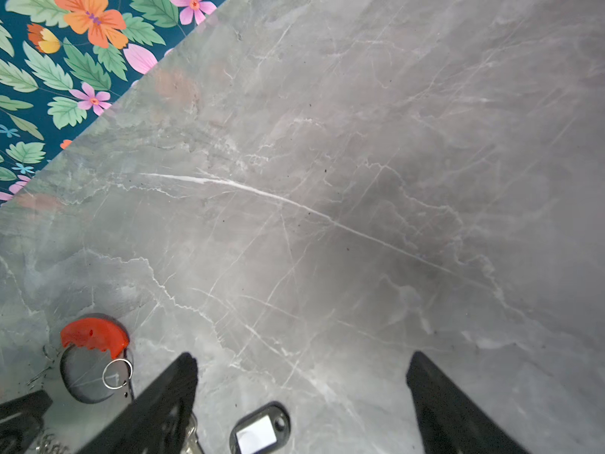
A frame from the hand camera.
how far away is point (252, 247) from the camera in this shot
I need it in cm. 21 cm
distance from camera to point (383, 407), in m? 0.14 m
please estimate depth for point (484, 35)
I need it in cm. 16 cm
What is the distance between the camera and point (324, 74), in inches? 9 in
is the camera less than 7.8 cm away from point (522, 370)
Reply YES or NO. NO
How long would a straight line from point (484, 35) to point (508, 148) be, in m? 0.08 m
